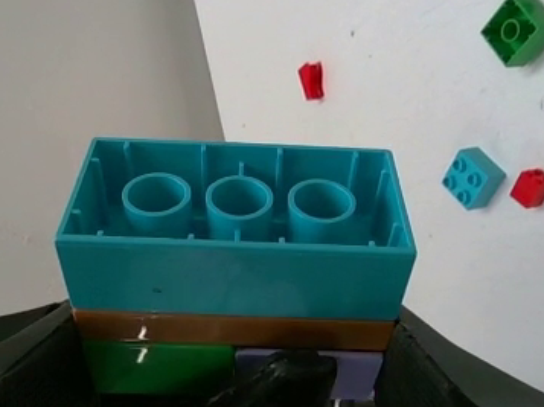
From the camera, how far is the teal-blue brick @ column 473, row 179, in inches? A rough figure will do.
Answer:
17 inches from the camera.
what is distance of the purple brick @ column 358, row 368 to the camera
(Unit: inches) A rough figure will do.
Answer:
Roughly 5 inches.
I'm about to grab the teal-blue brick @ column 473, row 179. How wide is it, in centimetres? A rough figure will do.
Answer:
About 3 centimetres, judging by the image.
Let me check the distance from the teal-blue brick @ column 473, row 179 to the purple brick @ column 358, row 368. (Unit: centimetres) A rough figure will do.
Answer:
~33 centimetres
